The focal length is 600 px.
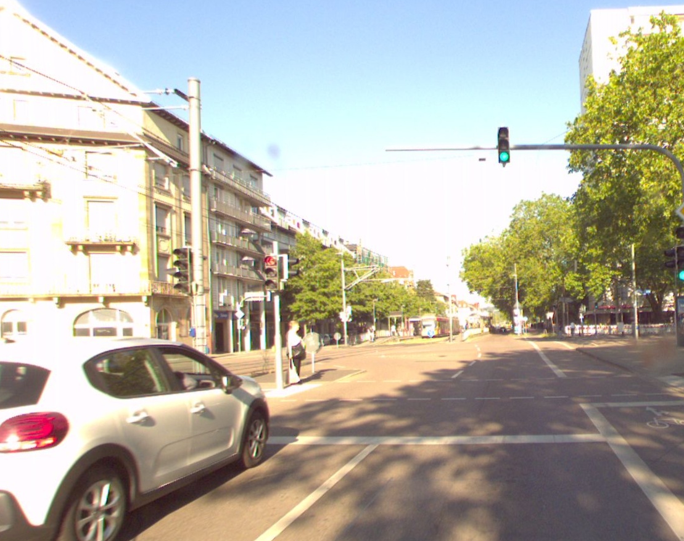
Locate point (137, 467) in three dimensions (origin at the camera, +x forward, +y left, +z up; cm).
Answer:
(494, 143, -146)

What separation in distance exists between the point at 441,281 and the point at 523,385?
42.4 m

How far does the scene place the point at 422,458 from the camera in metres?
6.84

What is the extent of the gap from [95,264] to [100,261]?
1.07ft

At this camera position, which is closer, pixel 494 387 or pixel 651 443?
pixel 651 443

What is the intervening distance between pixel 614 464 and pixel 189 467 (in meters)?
4.12

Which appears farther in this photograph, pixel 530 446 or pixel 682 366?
pixel 682 366

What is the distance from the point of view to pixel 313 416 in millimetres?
10573

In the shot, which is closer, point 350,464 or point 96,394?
point 96,394

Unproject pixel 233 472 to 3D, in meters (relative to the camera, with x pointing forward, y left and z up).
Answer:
(6.82, 1.07, -2.14)

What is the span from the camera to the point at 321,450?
7.66 meters

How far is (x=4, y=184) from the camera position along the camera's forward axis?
158 ft

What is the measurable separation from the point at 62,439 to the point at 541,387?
35.8 feet

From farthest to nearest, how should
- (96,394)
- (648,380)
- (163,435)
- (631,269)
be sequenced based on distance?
1. (631,269)
2. (648,380)
3. (163,435)
4. (96,394)

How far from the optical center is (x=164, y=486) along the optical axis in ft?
17.1

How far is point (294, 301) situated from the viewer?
3091 inches

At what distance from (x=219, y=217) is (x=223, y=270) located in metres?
4.82

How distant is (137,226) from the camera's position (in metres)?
49.0

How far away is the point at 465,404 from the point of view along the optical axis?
36.5 ft

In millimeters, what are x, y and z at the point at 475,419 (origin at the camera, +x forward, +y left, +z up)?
(9468, -2172, -2403)

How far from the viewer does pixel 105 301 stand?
48.0m

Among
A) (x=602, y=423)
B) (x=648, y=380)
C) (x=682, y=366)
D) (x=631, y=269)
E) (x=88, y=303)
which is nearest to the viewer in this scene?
(x=602, y=423)

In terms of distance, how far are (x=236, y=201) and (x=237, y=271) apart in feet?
25.8
